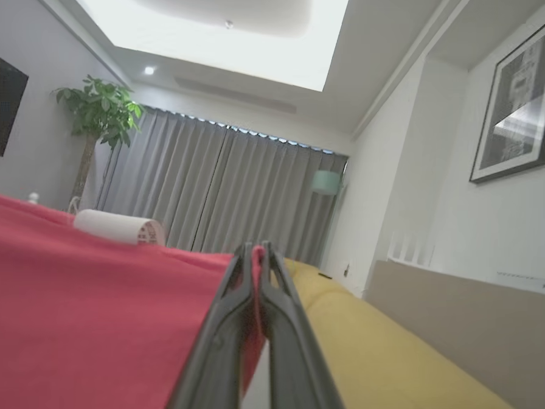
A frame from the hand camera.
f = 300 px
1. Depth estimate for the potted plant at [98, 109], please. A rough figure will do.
approx. 2.9 meters
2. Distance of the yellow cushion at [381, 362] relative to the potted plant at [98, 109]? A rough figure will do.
approx. 3.3 meters
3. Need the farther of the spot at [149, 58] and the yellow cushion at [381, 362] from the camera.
the spot at [149, 58]
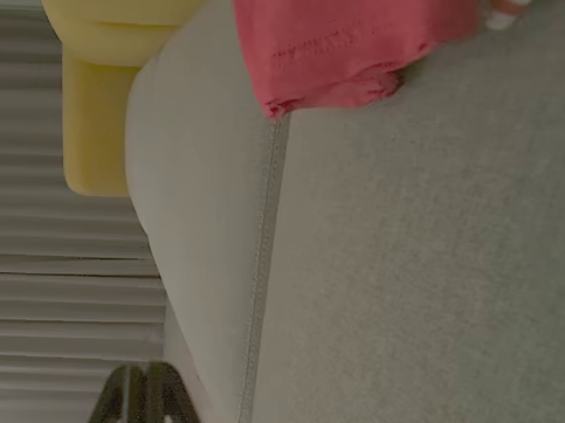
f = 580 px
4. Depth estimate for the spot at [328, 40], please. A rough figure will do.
approx. 0.2 meters
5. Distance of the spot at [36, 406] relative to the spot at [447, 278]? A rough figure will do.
approx. 4.1 meters
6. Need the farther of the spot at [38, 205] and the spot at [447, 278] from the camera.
the spot at [38, 205]
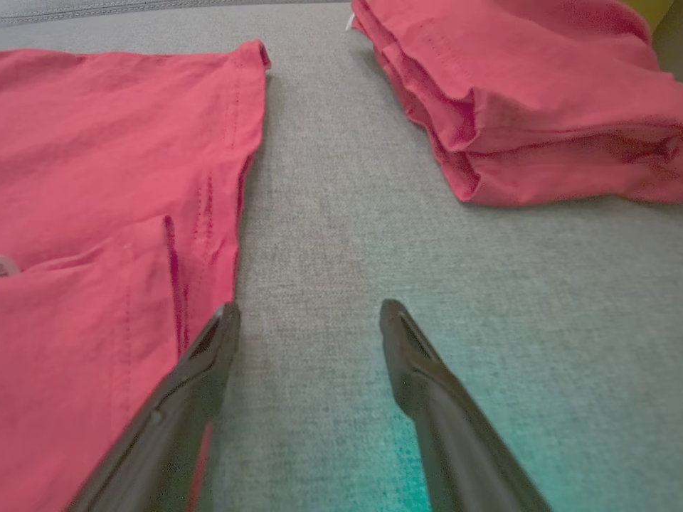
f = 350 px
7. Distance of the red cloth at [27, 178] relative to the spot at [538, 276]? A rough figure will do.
approx. 0.2 meters
